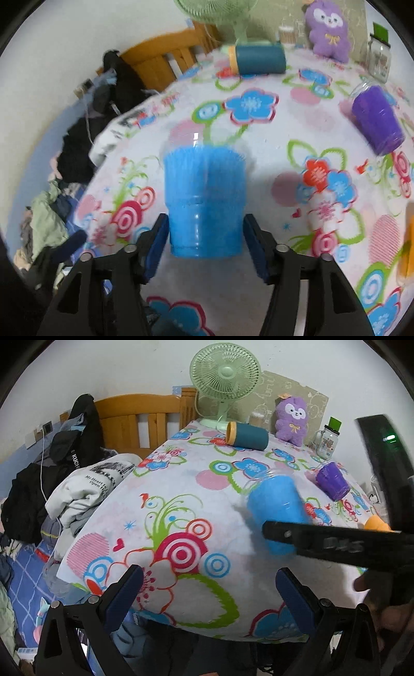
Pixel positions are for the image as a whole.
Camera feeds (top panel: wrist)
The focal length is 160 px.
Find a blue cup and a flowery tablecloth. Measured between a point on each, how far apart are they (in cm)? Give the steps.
Blue cup: pixel (204, 203), depth ≈ 9.3 cm
Flowery tablecloth: pixel (256, 280), depth ≈ 10.5 cm
Gap across the image ≈ 8.2 cm
Depth gap = 10.5 - 9.3 = 1.2 cm
Total distance = sqrt(gap across the image^2 + depth gap^2) = sqrt(8.2^2 + 1.2^2) = 8.3 cm
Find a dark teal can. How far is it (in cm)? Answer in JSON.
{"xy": [259, 61], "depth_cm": 22.8}
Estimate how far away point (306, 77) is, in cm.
21.9
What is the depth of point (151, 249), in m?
0.08
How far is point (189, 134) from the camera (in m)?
0.22
